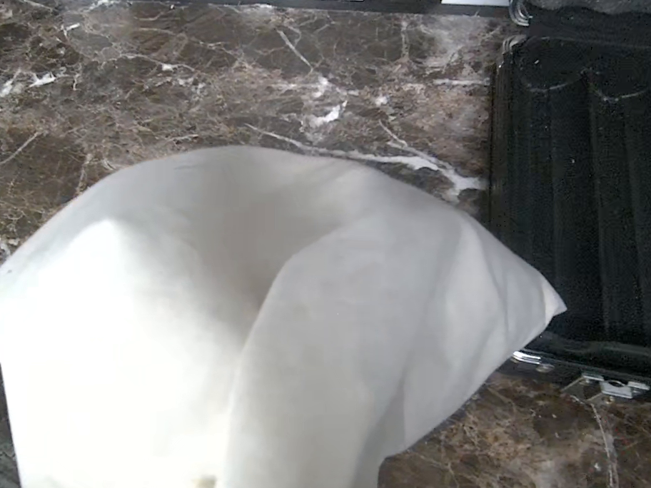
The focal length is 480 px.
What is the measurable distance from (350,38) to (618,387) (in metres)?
0.279

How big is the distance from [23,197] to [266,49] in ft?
0.674

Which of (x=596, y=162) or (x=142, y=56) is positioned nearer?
(x=596, y=162)

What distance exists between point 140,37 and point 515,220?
0.300 m

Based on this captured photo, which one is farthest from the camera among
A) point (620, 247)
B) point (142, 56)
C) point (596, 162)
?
point (142, 56)

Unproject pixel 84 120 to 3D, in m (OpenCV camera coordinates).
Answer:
(-0.176, -0.084, 0.332)

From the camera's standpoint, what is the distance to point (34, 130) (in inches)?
12.82

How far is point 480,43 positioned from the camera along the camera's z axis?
39.1 centimetres

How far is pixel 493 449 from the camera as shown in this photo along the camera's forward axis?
10.08 inches

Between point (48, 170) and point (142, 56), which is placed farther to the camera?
point (142, 56)

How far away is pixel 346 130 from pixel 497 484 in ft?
0.722

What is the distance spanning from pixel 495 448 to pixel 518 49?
23.4cm

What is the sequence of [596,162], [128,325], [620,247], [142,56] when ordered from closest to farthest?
[128,325]
[620,247]
[596,162]
[142,56]

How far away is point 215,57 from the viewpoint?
368 millimetres

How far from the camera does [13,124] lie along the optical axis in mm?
327

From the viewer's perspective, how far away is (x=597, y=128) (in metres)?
0.331

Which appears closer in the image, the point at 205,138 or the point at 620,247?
the point at 620,247

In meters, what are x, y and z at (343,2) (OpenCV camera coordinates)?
(0.011, -0.184, 0.419)

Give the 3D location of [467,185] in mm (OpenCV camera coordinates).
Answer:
(88, -34, 332)

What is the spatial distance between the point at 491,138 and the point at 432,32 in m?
0.098

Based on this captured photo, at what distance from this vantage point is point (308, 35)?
384mm

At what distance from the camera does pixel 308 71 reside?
0.368 meters

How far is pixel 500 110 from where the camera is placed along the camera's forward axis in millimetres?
334
